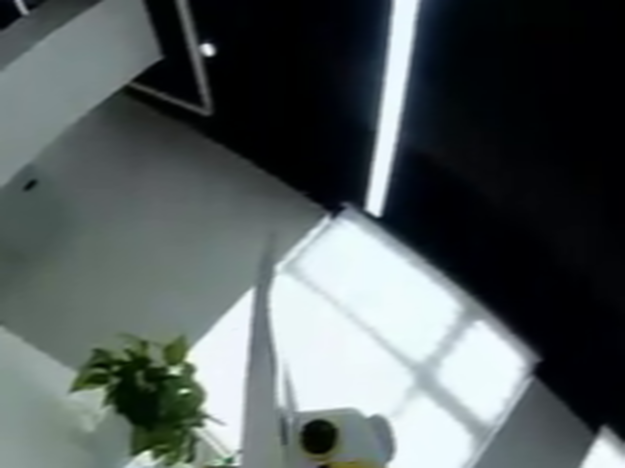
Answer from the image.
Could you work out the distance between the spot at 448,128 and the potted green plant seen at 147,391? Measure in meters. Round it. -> It's about 2.1 metres.
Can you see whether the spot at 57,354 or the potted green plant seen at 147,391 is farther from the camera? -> I'd go with the spot at 57,354.
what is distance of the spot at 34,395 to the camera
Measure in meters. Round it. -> 0.9 metres, roughly.
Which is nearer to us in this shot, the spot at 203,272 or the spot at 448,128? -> Closer: the spot at 448,128
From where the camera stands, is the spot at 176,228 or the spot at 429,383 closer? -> The spot at 429,383 is closer.
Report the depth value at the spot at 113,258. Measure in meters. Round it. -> I'd say 2.8 metres.
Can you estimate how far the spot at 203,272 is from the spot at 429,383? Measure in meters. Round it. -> Somewhere around 1.6 metres.
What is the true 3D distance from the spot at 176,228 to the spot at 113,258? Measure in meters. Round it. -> 0.5 metres
